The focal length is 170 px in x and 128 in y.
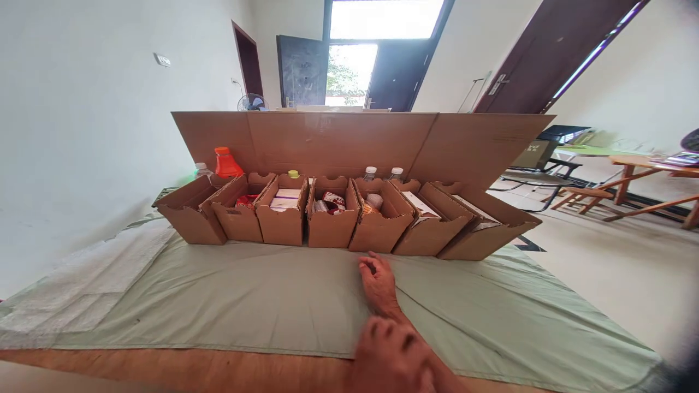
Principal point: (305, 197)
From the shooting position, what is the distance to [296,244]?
0.50 metres

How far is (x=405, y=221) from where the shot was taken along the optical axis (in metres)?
0.38

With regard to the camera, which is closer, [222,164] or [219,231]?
[219,231]

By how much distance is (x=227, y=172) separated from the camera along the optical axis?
595mm

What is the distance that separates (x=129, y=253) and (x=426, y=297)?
73.1cm

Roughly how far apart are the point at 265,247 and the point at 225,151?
16.27 inches

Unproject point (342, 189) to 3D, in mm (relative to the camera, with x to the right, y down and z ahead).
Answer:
(126, -37, 588)

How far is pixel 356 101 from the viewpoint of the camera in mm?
7243

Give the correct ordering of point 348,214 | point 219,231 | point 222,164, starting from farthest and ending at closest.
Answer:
point 222,164 > point 219,231 > point 348,214

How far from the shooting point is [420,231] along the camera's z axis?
1.270ft

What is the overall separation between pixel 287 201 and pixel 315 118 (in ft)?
1.11

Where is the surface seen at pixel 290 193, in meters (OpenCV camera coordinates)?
(-0.054, -0.019, 0.583)

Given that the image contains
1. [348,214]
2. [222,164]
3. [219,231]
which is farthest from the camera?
[222,164]

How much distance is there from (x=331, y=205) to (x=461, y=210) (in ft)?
1.01

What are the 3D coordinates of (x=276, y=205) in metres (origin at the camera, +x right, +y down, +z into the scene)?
(-0.088, 0.030, 0.509)

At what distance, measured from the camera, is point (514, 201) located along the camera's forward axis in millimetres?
2007

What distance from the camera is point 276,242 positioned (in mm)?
500

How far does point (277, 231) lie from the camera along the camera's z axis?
0.46 meters

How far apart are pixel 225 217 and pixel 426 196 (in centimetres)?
58.6

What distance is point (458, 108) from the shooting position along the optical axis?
3198 mm

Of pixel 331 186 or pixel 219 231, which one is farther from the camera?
pixel 331 186

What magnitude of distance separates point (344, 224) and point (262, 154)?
433 mm
